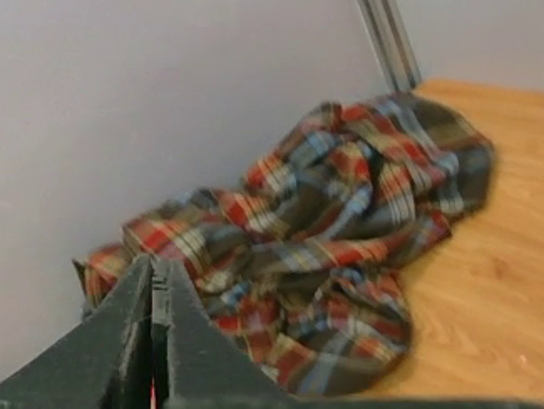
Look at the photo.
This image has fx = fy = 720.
How far does point (179, 215) lie from the point of view of this shot in millimeters? Number only.
704
For this image, is point (49, 374) less than 200 millimetres away from the camera?
yes
Estimate the distance between the camera and point (539, 257). Measure in millimeters. Number only.
617
Depth estimate for point (121, 54), please. Measure in millimeters. Number only.
732
How far is point (285, 93) from point (121, 54) in millimeters? Number only.
215
